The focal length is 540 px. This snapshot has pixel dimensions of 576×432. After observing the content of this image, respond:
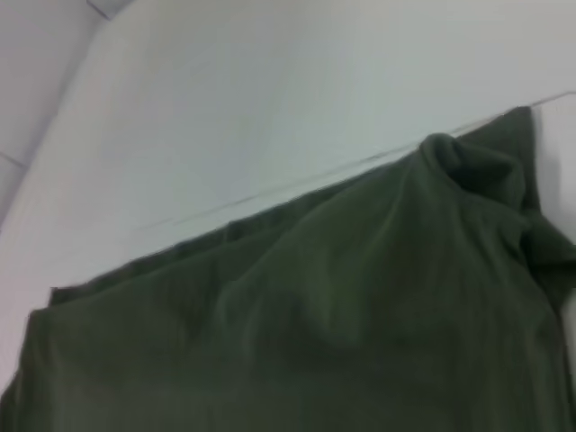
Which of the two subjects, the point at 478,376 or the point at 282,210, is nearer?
the point at 478,376

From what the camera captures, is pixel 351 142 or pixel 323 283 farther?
pixel 351 142

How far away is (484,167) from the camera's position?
30.5 centimetres

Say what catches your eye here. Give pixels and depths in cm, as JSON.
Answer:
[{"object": "shirt", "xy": [342, 315], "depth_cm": 32.4}]

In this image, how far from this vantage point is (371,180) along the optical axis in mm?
341

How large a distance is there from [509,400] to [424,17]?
316 millimetres

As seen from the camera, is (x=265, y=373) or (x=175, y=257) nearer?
(x=265, y=373)

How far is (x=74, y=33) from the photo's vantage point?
1.067 m

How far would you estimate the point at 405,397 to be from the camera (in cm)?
28.6

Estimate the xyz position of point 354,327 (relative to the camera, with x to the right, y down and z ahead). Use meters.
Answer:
(0.035, 0.063, 0.316)

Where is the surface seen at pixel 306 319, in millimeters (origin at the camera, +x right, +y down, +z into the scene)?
(8, 64, 346)

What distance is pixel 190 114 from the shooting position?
0.642 meters

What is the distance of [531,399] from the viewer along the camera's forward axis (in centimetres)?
24.4

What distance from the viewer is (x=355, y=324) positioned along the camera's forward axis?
31.6cm

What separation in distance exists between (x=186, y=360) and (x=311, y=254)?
0.452 feet

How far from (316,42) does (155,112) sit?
0.884 ft

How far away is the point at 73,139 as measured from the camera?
0.868 metres
